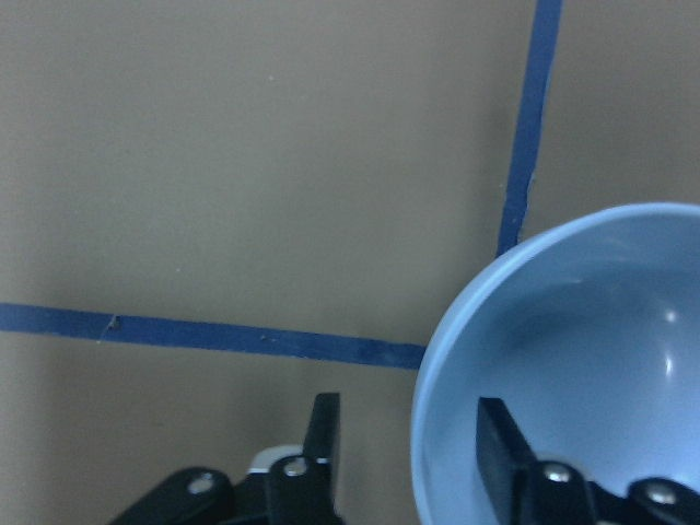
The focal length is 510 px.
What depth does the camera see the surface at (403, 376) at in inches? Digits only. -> 7.9
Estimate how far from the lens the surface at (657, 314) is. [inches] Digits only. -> 7.7
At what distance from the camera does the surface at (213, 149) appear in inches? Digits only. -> 7.2
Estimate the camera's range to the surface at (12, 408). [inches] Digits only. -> 7.3
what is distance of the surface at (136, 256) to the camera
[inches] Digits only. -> 7.3
